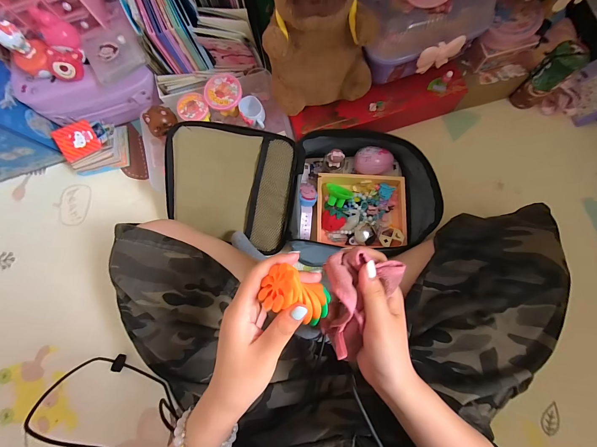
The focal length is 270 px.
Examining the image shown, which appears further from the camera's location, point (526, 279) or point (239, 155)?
point (239, 155)

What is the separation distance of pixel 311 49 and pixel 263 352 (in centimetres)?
40.8

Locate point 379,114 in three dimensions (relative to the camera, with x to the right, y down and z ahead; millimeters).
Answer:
(151, -203, 496)

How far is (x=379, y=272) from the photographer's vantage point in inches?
9.64

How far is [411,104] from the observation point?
498mm

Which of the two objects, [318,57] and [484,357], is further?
[318,57]

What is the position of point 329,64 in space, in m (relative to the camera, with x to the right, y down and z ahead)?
(0.049, -0.249, 0.419)

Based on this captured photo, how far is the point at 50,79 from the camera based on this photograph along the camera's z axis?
0.484m

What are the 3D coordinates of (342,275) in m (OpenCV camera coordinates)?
(0.039, 0.047, 0.240)

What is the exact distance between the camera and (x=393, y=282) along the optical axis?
0.804ft

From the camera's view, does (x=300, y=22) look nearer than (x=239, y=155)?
Yes

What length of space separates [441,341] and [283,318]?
0.851 ft

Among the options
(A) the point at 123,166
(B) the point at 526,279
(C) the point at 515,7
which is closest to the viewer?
(B) the point at 526,279

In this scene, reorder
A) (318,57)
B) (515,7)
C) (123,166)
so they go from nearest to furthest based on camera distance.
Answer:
(318,57) → (515,7) → (123,166)

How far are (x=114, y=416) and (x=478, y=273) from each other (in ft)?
2.199

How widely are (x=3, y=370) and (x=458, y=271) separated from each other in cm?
86.2

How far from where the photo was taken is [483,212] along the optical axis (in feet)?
1.745

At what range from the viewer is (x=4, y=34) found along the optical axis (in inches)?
16.34

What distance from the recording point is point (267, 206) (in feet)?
1.641

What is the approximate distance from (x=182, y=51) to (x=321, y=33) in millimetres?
252

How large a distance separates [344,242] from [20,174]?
722 millimetres

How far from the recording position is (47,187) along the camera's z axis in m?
0.582

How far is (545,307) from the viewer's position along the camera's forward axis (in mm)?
342
